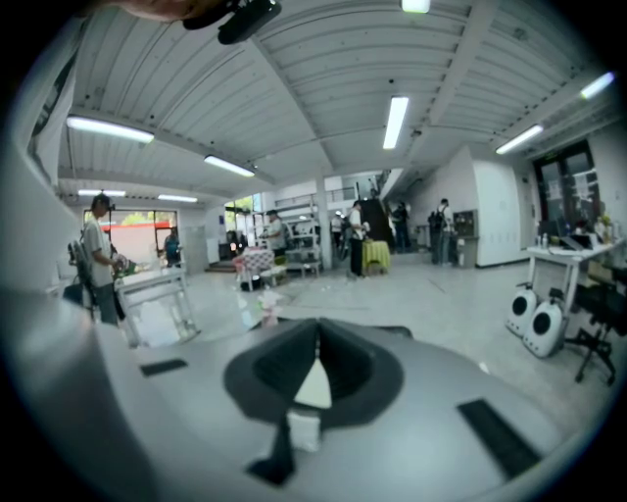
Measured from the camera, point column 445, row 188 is 3.1 meters away.
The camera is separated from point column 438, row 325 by 1.2 meters.
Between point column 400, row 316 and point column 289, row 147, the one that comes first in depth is point column 400, row 316.
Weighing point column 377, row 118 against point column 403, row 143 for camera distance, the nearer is point column 377, row 118.
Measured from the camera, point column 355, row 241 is 2.8 meters away.
